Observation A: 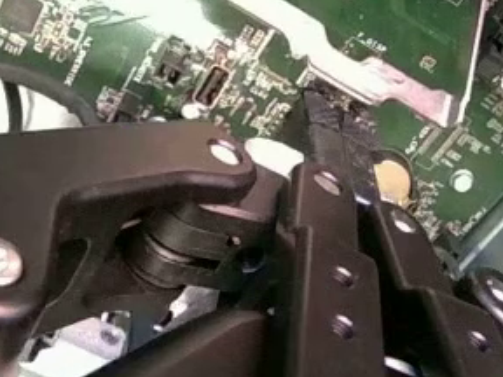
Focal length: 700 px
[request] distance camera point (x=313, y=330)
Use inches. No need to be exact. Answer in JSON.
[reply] {"answer_in": 3}
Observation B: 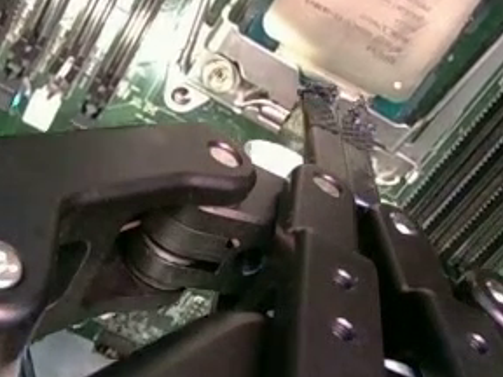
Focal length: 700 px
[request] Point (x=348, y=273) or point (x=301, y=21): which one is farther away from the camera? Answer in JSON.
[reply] {"answer": "point (x=301, y=21)"}
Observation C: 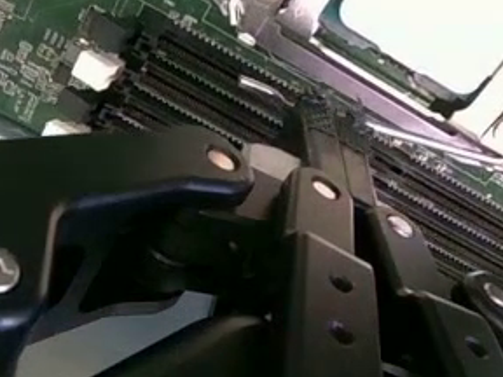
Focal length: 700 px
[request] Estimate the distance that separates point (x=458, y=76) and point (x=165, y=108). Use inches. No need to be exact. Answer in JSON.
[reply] {"answer_in": 3}
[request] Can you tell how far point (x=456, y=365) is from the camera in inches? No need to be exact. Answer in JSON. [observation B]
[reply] {"answer_in": 3}
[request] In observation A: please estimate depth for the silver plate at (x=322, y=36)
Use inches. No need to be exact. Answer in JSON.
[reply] {"answer_in": 8}
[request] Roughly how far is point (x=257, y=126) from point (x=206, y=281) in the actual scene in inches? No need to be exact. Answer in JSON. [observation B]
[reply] {"answer_in": 3}
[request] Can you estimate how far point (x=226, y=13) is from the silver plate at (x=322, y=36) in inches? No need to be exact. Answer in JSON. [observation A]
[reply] {"answer_in": 1}
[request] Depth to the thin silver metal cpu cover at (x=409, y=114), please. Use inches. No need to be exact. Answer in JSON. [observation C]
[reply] {"answer_in": 7}
